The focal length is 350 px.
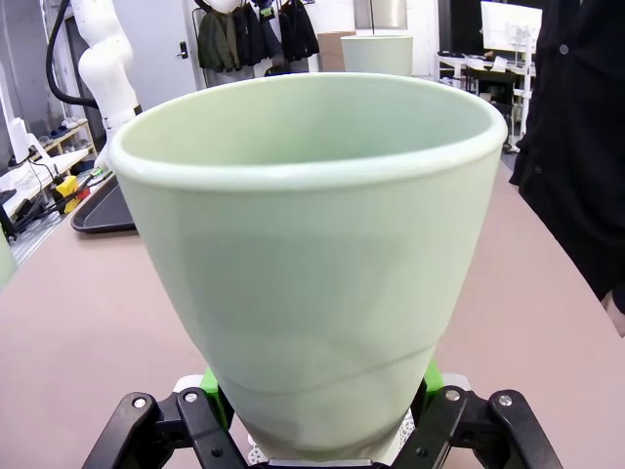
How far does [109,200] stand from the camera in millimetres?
439

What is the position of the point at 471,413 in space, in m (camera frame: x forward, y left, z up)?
(0.088, -0.045, -0.048)

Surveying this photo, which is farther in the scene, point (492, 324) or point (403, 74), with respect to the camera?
point (403, 74)

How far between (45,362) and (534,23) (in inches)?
129.87

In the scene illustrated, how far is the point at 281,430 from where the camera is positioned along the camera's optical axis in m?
0.089

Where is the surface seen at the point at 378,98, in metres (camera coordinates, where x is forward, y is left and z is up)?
(0.098, -0.019, 0.044)

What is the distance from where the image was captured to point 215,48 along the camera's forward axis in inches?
130.39

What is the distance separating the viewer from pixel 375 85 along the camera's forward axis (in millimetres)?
97

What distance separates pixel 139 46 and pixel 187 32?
613mm

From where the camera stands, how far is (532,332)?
0.658 ft

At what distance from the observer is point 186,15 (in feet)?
10.466

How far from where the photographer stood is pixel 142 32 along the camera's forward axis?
10.577 feet

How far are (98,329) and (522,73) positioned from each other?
10.349 ft

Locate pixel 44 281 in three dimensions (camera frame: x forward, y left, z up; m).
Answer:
(0.303, 0.290, -0.037)

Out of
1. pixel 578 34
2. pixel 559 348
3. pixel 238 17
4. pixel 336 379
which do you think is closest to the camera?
pixel 336 379

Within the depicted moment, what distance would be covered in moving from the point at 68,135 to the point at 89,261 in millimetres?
3225

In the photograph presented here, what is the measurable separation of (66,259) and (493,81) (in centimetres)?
309.9

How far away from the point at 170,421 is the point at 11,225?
76.9cm

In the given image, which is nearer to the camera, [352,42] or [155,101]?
[352,42]

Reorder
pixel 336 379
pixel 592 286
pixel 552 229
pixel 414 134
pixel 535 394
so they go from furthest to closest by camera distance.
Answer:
pixel 552 229
pixel 592 286
pixel 535 394
pixel 414 134
pixel 336 379

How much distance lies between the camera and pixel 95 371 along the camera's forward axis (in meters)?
0.209

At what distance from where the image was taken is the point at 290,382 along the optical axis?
7.0 cm
